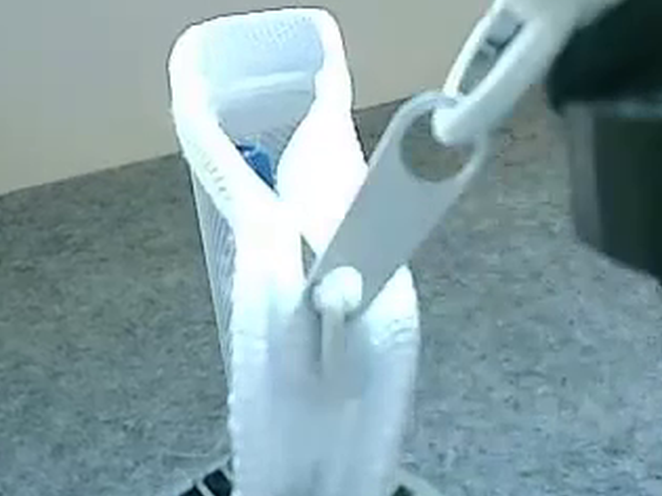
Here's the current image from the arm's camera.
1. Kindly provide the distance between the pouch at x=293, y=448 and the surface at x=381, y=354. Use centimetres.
1.4 centimeters
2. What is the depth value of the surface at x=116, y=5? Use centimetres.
56.9 centimeters
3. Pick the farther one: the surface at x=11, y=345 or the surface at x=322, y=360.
the surface at x=11, y=345
